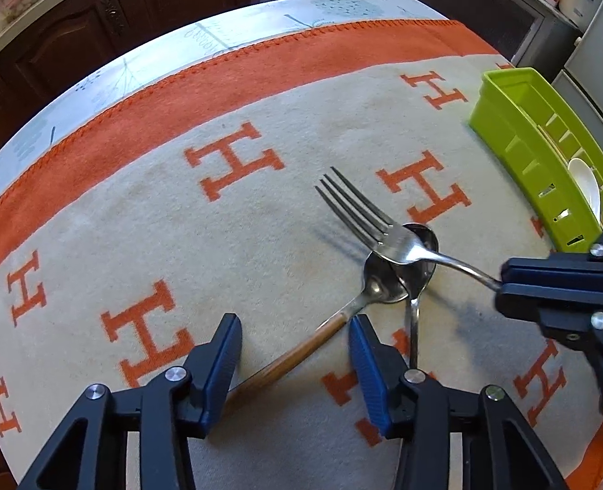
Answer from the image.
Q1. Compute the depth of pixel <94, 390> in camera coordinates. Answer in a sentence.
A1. Along the camera's viewing axis, pixel <94, 390> is 2.3 in out.

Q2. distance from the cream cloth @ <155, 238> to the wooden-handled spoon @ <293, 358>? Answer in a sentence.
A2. The wooden-handled spoon @ <293, 358> lies at a distance from the cream cloth @ <155, 238> of about 3.7 in.

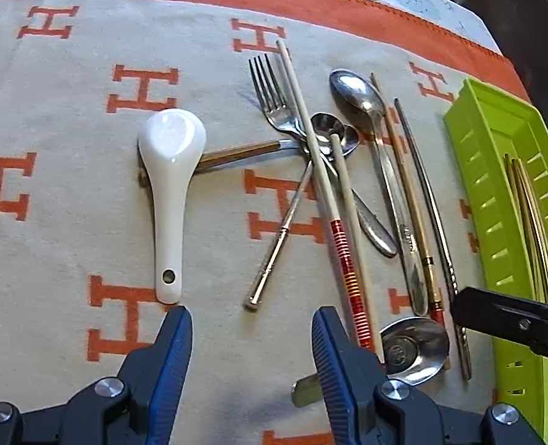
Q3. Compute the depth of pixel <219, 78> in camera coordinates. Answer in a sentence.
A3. Along the camera's viewing axis, pixel <219, 78> is 9.9 in out.

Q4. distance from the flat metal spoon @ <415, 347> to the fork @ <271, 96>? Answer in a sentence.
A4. The fork @ <271, 96> lies at a distance from the flat metal spoon @ <415, 347> of about 7.6 in.

